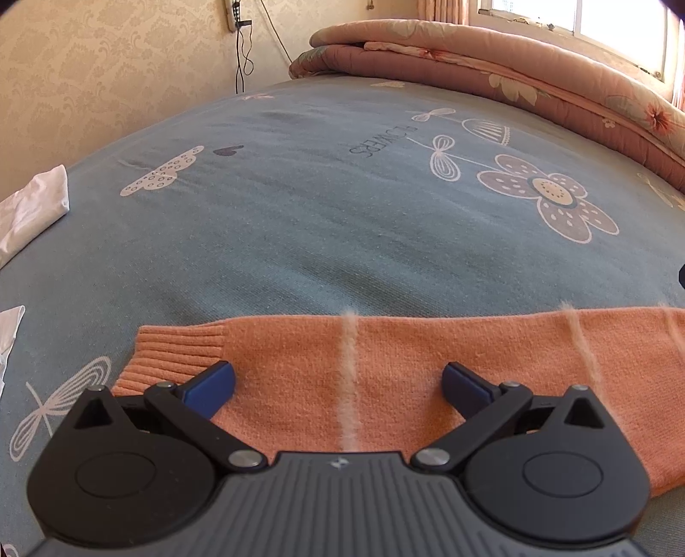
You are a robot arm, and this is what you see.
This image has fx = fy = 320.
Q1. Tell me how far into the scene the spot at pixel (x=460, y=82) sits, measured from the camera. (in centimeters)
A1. Approximately 64.2 cm.

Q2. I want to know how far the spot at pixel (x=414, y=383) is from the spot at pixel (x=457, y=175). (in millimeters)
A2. 242 mm

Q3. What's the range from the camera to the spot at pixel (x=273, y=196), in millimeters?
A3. The depth is 272 mm.

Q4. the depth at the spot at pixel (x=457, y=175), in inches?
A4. Roughly 11.8 in from the viewpoint.

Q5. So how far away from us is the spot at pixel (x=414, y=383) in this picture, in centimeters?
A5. Maybe 14.3 cm.

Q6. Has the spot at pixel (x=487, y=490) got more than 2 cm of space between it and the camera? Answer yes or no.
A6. yes

